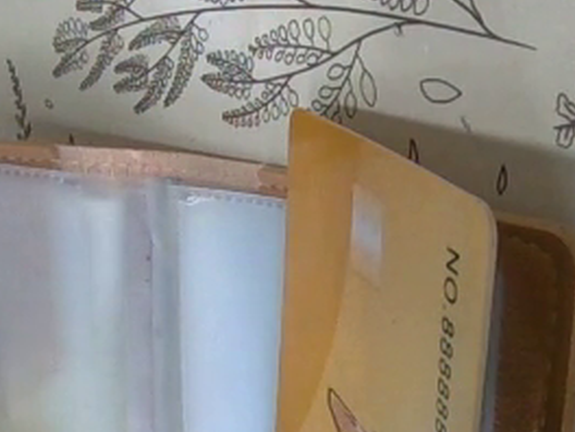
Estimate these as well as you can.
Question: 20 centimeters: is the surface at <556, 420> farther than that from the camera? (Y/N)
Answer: N

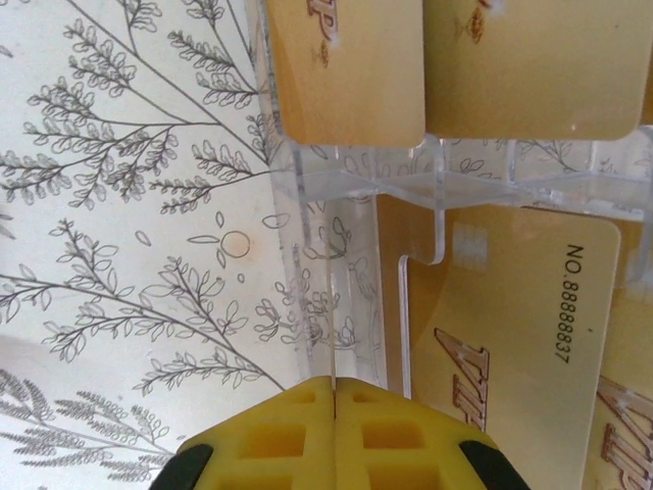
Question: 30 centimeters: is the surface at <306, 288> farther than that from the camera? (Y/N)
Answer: N

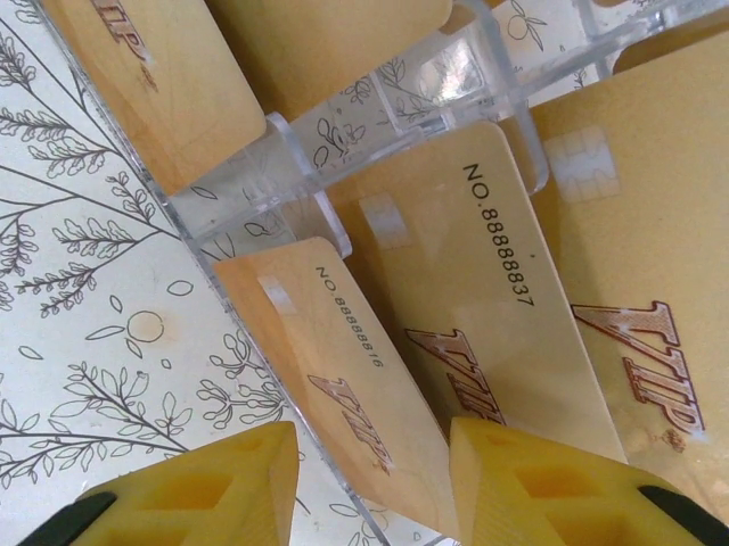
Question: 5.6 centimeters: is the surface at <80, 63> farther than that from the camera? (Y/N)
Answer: Y

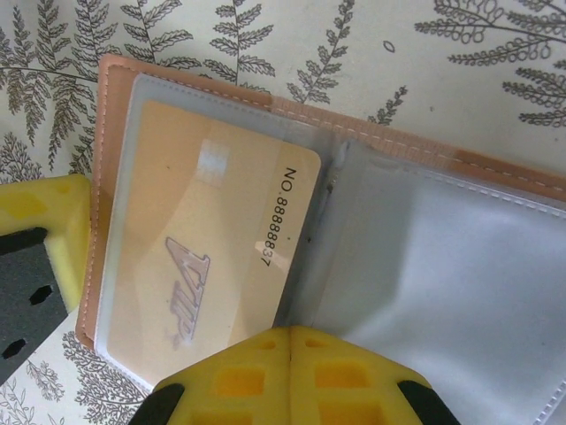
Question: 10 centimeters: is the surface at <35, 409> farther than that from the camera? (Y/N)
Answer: Y

